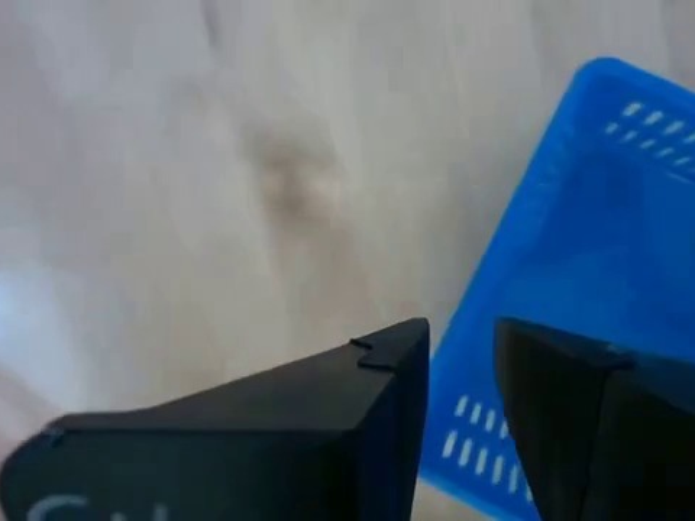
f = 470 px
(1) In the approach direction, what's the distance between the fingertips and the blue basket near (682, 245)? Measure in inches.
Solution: 3.9 in.
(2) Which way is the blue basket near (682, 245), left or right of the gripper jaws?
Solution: Right.
